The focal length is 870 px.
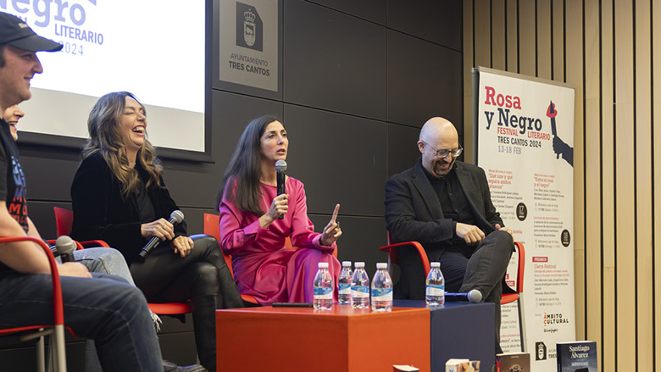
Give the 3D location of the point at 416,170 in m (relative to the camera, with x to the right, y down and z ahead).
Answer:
(0.45, -0.08, 4.62)

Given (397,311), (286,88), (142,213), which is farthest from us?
(286,88)

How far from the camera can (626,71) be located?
19.9 ft

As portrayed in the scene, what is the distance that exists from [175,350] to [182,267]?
134 centimetres

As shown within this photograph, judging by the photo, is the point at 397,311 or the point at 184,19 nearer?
the point at 397,311

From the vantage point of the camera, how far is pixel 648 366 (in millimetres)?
5862

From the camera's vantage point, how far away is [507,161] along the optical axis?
5.76 metres

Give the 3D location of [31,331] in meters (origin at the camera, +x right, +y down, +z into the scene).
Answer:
(-0.76, 0.37, 2.18)

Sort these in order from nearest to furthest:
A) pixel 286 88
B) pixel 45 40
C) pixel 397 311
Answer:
pixel 45 40 < pixel 397 311 < pixel 286 88

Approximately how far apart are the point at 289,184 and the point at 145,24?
1.08 m

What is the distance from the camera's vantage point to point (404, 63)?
6.20 metres

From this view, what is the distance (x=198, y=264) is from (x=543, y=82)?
3.46m

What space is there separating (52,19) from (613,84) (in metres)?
3.91

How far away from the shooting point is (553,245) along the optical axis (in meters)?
5.98

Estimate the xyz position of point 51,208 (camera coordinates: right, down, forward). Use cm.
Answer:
(-125, 10, 384)

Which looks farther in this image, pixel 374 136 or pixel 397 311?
pixel 374 136

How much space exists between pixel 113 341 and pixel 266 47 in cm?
319

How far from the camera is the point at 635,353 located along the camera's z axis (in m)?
5.93

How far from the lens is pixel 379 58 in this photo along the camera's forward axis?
235 inches

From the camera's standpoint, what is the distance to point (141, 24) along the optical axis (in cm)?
427

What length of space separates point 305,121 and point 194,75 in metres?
0.99

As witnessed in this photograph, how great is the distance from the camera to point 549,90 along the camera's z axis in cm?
605

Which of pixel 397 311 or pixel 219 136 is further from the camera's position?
pixel 219 136
